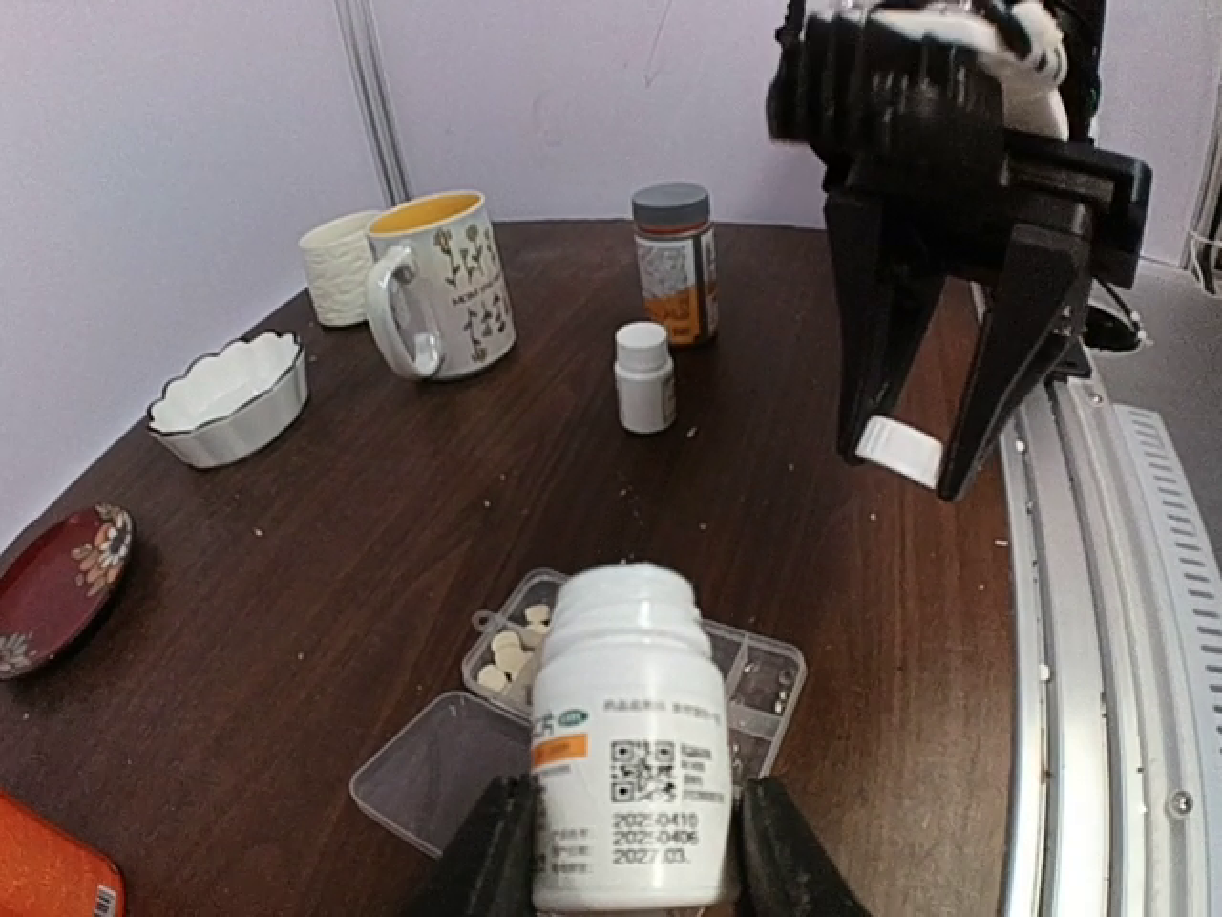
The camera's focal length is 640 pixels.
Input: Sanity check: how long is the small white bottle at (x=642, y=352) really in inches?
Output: 2.5
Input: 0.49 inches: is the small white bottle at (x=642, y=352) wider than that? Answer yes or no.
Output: Yes.
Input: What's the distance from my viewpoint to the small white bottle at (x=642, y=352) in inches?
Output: 13.5
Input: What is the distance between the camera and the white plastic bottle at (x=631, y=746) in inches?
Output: 3.3
